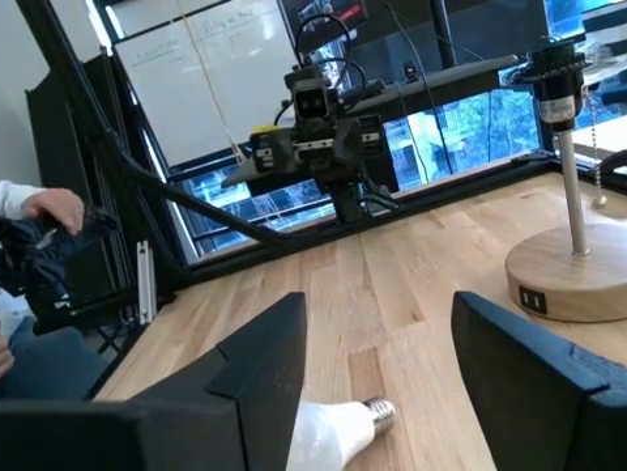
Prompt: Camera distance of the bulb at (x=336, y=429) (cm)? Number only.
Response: 27.1

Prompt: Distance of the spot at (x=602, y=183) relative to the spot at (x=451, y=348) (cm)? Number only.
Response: 40.6

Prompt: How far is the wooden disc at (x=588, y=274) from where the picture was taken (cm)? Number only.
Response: 35.1

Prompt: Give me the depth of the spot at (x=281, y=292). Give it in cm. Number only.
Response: 63.1

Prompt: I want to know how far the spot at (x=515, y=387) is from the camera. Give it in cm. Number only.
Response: 7.1

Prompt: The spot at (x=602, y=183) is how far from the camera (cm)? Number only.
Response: 58.7

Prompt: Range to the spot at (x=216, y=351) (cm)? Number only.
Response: 7.4

